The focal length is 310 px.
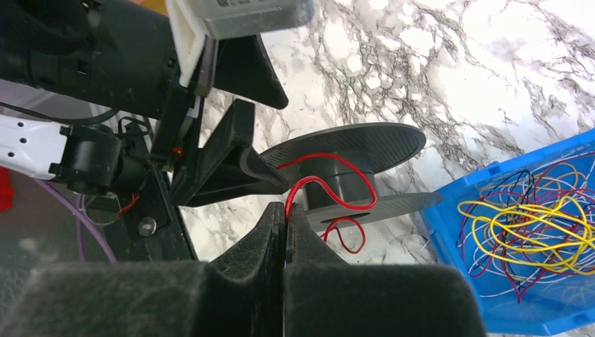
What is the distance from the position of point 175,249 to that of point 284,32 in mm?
399

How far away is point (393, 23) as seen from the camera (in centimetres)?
48.7

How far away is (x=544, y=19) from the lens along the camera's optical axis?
442mm

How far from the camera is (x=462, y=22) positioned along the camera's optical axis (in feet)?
1.527

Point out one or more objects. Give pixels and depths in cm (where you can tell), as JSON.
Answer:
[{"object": "blue bin", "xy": [450, 246], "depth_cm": 34.0}, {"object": "red cable", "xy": [337, 199]}, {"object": "spool", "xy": [351, 152], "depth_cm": 30.0}]

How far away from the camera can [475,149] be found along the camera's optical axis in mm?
414

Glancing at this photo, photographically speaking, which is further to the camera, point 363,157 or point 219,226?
point 219,226

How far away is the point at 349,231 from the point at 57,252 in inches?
18.91

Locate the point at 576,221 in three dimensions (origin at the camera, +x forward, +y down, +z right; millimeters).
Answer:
(343, 58, 316)

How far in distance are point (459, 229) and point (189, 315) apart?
1.386 ft

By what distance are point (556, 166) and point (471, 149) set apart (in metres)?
0.098

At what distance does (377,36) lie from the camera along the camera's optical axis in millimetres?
487

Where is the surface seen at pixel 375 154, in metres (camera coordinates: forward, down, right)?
(0.322, -0.017, 0.081)

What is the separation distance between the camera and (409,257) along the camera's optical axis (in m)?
0.397

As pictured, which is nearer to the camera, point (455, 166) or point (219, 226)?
point (455, 166)

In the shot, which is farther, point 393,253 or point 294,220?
point 393,253

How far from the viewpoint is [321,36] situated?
50.7 centimetres

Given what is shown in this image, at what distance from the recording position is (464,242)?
383mm
